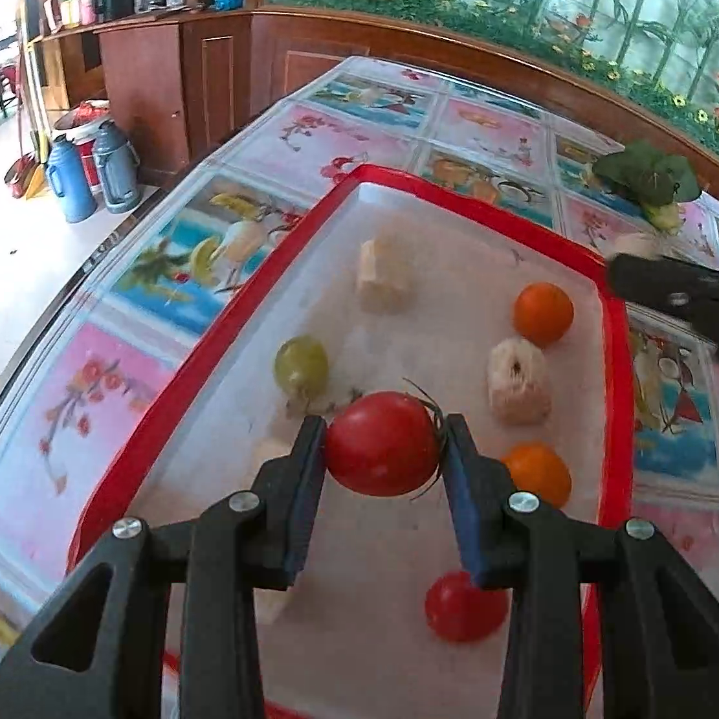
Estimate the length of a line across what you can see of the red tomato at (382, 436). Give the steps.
Actual size ≈ 3.0 cm
Opposite edges: (382, 391), (382, 497)
Size in the image = 497 − 391 = 106 px
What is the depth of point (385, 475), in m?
0.101
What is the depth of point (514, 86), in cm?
99.5
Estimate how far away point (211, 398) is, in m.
0.168
